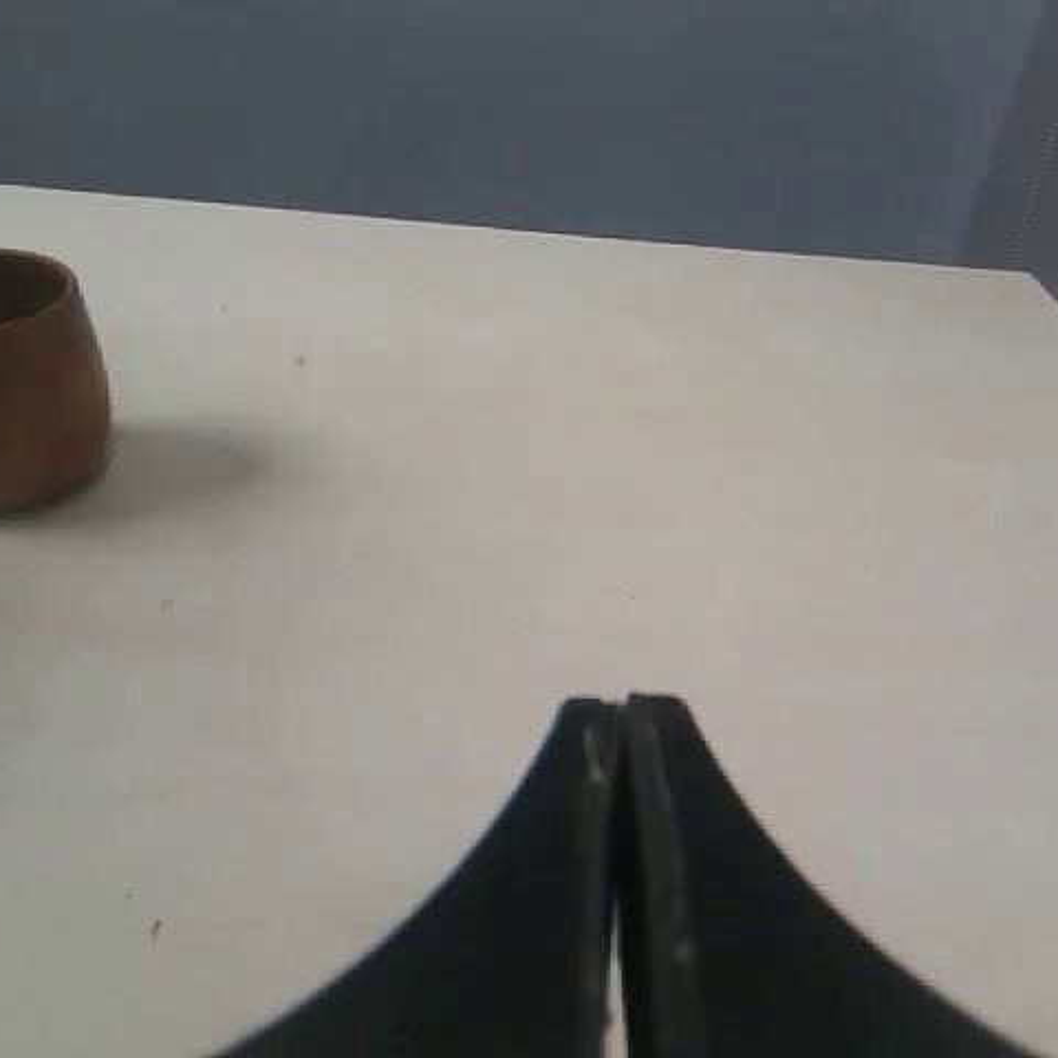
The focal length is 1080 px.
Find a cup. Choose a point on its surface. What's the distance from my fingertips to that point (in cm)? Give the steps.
Where the fingertips would meet: at (627, 773), depth: about 12.0 cm
Cup: at (20, 397), depth: about 36.3 cm
Forward = object depth - fingertip depth = 36.3 - 12.0 = 24.3 cm
Right of the fingertips: about -20.2 cm
Down from the fingertips: about -6.1 cm
Total distance = sqrt(forward^2 + right^2 + down^2) = sqrt(24.3^2 + (-20.2)^2 + (-6.1)^2) = 32.2 cm
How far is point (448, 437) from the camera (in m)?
0.474
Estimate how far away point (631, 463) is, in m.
0.473
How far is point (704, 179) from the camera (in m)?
0.904
